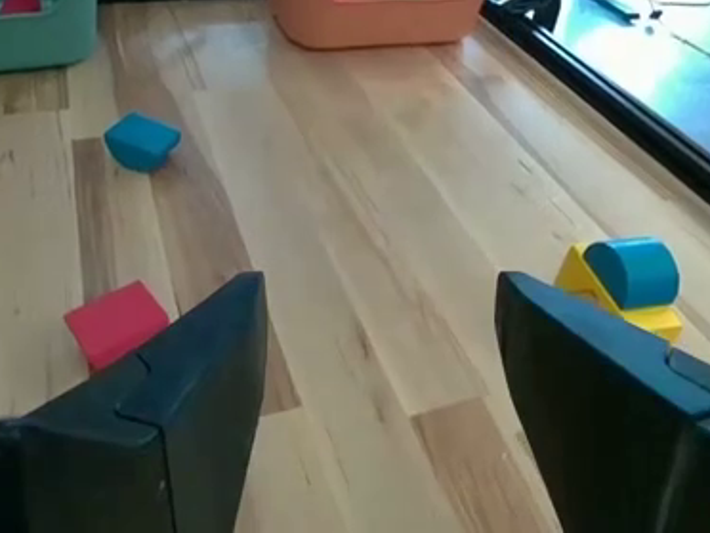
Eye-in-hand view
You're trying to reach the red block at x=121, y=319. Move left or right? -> left
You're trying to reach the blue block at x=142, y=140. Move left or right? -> left
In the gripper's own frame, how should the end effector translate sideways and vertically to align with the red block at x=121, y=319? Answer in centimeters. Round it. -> left by 10; down by 10
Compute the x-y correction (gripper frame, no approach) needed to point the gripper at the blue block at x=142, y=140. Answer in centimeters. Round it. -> left by 13; down by 5
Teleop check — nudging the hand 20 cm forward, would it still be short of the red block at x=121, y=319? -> No
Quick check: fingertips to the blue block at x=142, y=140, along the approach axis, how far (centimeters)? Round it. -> 27
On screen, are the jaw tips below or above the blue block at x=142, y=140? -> Below
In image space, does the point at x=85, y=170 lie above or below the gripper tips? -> Above
